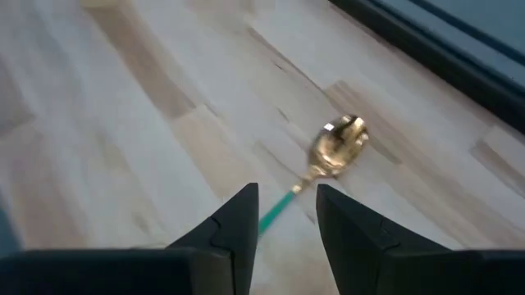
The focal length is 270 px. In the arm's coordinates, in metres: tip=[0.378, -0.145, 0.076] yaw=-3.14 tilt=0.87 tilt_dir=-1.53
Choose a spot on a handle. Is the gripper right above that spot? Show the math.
Handle: pixel (275, 215)
Spot straight below the gripper: (283, 234)
Error right in the picture ~ -0.006 m
Error up in the picture ~ 0.014 m
Picture right, in the arm's axes = (cos(yaw), sin(yaw)) = (cos(-3.14), sin(-3.14)) = (-1.000, -0.002)
Picture up, in the arm's axes = (-sin(yaw), cos(yaw)) = (0.002, -1.000)
Move = error right * picture right + error up * picture up = -0.006 * (-1.000, -0.002) + 0.014 * (0.002, -1.000) = (0.006, -0.014) m
Goal = tip + move = (0.378, -0.145) + (0.006, -0.014) = (0.384, -0.159) m
Length of the move = sqrt(0.006**2 + (-0.014)**2) = 0.015 m
Lined up (within 0.02 m)? 0.015 < 0.02, so yes
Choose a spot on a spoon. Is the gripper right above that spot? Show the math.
Spoon: pixel (338, 142)
Spot straight below the gripper: (283, 234)
Error right in the picture ~ 0.042 m
Error up in the picture ~ 0.064 m
Picture right, in the arm's axes = (cos(yaw), sin(yaw)) = (cos(-3.14), sin(-3.14)) = (-1.000, -0.002)
Picture up, in the arm's axes = (-sin(yaw), cos(yaw)) = (0.002, -1.000)
Move = error right * picture right + error up * picture up = 0.042 * (-1.000, -0.002) + 0.064 * (0.002, -1.000) = (-0.042, -0.064) m
Goal = tip + move = (0.378, -0.145) + (-0.042, -0.064) = (0.336, -0.209) m
Length of the move = sqrt((-0.042)**2 + (-0.064)**2) = 0.077 m
Lined up (within 0.02 m)? 0.077 >= 0.02, so no
